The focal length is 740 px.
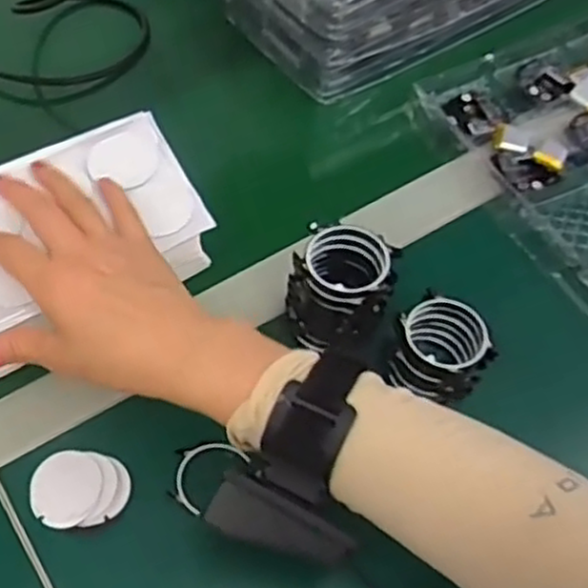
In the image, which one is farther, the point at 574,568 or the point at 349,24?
the point at 349,24

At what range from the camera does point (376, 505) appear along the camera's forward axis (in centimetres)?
33.9

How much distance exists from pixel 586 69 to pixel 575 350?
0.774 ft

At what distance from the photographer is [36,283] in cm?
35.8

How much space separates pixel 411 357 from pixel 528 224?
151mm

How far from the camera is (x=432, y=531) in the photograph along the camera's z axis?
32.5 cm

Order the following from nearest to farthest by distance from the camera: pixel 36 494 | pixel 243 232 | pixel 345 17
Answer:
pixel 36 494 → pixel 345 17 → pixel 243 232

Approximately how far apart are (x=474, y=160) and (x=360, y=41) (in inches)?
5.06

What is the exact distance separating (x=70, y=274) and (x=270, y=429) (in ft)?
0.41

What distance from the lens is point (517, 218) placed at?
52.5 centimetres

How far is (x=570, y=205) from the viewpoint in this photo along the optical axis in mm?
546

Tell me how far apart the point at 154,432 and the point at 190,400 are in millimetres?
77

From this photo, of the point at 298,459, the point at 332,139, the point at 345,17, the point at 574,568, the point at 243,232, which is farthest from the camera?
the point at 243,232

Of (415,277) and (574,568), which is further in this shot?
(415,277)

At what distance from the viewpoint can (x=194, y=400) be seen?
349mm

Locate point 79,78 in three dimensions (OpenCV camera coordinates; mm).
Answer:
(-183, -180, 630)

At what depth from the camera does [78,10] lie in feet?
2.13

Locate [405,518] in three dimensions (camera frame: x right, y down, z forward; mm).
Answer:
(49, 101, 332)

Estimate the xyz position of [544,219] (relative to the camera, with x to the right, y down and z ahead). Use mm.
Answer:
(163, -46, 529)

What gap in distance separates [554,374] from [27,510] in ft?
1.15

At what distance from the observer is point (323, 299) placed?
0.42 m

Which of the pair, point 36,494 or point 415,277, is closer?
point 36,494

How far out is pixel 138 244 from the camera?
15.65 inches
